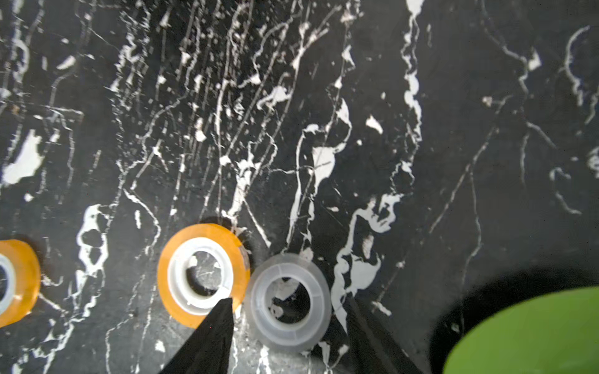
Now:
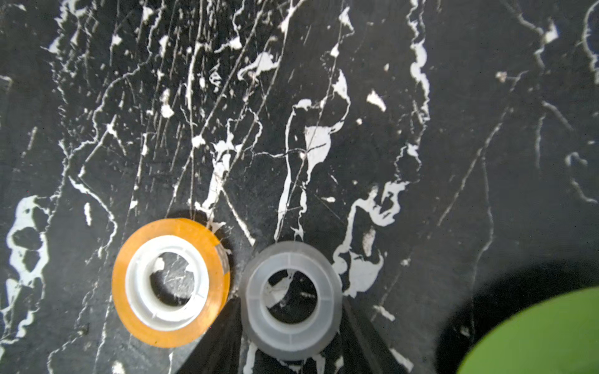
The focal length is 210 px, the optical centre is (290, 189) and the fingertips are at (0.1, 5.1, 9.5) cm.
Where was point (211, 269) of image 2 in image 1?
[235, 266]
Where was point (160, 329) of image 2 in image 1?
[194, 314]
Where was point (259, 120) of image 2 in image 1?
[274, 142]
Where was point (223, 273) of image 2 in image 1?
[245, 270]
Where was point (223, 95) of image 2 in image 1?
[245, 122]
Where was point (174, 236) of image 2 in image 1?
[205, 238]
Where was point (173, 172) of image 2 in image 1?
[205, 186]
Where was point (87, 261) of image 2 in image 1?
[137, 257]
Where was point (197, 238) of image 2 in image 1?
[224, 240]
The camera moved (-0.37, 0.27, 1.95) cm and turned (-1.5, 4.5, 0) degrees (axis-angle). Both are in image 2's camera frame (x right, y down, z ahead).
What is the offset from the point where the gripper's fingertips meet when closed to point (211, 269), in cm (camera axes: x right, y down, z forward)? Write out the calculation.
Match in image 1: (235, 266)
Lens distortion: small
With the camera's turn undone = (235, 266) rotated by (1.5, -4.5, 0) degrees = (218, 262)
Disparity in x = 218 − 211 = 7 px, too small to triangulate
Depth ≈ 9.6 cm
Right of the camera ≈ -3.6 cm
Down from the camera ≈ 3.4 cm
Offset = (right, down, depth) − fingertips = (-3.6, 3.4, 9.6) − (0.1, 5.1, 9.5) = (-3.7, -1.7, 0.1) cm
If I closed now, would that point be between the fingertips? maybe
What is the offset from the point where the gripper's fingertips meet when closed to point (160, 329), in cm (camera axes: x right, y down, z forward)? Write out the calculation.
Match in image 1: (194, 314)
Lens distortion: small
With the camera's turn undone = (194, 314) rotated by (1.5, -4.5, 0) degrees = (175, 311)
Disparity in y = 311 − 329 = -18 px
Pixels from centre = 311 − 189 = 122 px
Depth = (focal length × move down − pixels from centre × move ahead) ÷ disparity = (210 × 0.27 − 122 × 1.95) ÷ (-18) = (56.7 − 237.9) ÷ (-18) = -181.2 ÷ (-18) = 10.1 cm
Right of the camera ≈ -6.3 cm
Down from the camera ≈ 6.3 cm
Offset = (right, down, depth) − fingertips = (-6.3, 6.3, 10.1) − (0.1, 5.1, 9.5) = (-6.4, 1.2, 0.6) cm
If I closed now, would that point be between the fingertips? no
